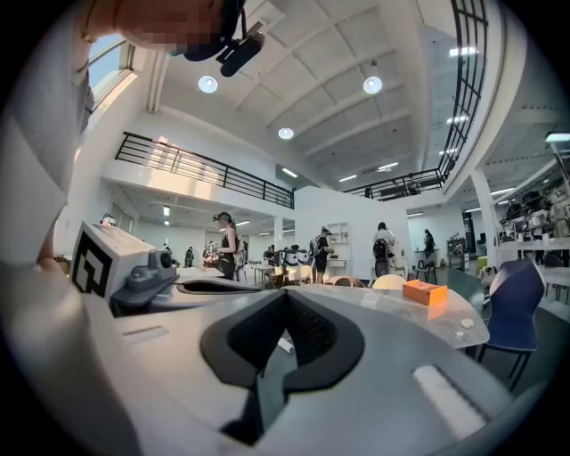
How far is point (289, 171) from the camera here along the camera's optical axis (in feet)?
22.06

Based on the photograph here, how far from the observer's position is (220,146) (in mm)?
3806

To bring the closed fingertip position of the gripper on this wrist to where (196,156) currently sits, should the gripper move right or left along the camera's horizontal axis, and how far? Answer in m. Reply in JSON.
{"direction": "left", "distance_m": 2.610}

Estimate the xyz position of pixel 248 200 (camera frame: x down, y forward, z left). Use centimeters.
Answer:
(-74.6, 409.9, 124.5)

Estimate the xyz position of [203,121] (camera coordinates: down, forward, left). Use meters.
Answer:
(-3.359, 3.311, 2.772)

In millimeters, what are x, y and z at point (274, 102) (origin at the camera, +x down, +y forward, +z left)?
(-4423, 3890, 503)

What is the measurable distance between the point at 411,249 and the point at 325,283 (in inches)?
112.29

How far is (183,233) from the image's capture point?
600.8cm

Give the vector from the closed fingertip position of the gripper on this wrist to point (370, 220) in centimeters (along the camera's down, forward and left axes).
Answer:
(-17.0, 341.9, -234.6)

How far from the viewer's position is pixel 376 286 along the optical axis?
3.352ft

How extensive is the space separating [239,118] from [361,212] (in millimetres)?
5478

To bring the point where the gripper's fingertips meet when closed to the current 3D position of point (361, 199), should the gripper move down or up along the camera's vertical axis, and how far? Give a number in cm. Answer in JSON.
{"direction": "up", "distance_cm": 82.7}

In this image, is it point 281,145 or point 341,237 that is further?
point 281,145

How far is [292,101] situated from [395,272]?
245.40 inches

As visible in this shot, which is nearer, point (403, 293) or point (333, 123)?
point (403, 293)

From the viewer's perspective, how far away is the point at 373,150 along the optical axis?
18.770 feet

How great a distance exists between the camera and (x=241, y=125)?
429.1cm

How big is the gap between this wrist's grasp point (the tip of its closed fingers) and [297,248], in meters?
4.70

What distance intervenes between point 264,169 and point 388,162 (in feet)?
22.47

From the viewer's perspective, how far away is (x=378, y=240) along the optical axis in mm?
2685

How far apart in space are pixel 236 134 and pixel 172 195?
304.1 centimetres

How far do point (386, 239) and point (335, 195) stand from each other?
2.24 meters

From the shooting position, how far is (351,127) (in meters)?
4.80

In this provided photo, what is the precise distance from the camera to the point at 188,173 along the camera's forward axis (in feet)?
9.96

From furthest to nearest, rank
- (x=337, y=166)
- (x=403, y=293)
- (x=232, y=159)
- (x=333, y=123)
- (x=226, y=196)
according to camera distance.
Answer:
(x=337, y=166) > (x=333, y=123) > (x=232, y=159) > (x=226, y=196) > (x=403, y=293)

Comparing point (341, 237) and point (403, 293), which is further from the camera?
point (341, 237)

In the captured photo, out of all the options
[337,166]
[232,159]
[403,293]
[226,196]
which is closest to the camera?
[403,293]
